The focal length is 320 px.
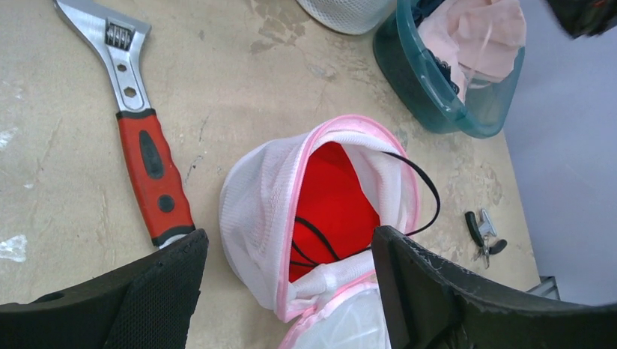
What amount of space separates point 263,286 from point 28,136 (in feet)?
0.637

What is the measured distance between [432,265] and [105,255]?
234 millimetres

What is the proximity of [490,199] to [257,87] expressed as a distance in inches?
18.52

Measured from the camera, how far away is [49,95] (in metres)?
0.237

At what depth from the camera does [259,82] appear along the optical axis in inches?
13.60

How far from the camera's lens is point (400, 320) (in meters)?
0.121

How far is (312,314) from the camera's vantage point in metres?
0.260

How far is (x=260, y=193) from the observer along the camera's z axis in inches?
8.23

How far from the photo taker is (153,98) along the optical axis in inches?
10.96

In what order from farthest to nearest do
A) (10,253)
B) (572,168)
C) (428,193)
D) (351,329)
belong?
(572,168)
(428,193)
(351,329)
(10,253)

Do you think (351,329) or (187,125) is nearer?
(187,125)

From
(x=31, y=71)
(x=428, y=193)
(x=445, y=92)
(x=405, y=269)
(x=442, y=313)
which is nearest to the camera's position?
(x=442, y=313)

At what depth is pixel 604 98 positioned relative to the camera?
56.8 centimetres

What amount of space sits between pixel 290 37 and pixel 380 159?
0.203 meters

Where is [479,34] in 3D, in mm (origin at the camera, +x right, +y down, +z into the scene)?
(279, -229, 520)

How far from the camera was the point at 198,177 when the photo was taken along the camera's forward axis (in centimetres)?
28.6

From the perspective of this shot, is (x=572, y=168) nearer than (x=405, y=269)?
No

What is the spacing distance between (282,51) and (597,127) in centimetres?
59.6

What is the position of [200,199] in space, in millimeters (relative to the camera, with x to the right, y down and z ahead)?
(-95, 22, 282)

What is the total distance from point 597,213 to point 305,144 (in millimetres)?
657

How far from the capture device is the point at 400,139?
464mm

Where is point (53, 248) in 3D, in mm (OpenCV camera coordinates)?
(-174, 50, 218)

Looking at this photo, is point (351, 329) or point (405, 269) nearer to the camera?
point (405, 269)
